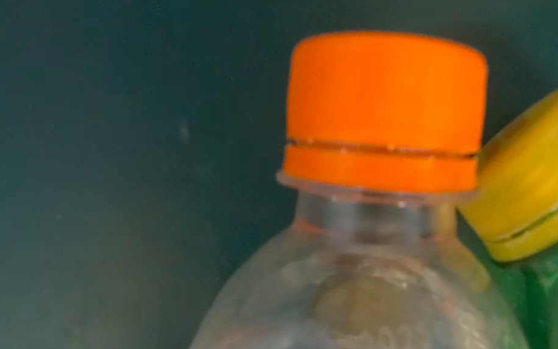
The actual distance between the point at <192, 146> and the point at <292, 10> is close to 3.7 centimetres.
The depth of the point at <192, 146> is 10.3 centimetres.
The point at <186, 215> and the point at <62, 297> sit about 4.0 centimetres from each other.
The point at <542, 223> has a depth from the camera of 7.0 centimetres.
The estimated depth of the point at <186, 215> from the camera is 10.6 centimetres.
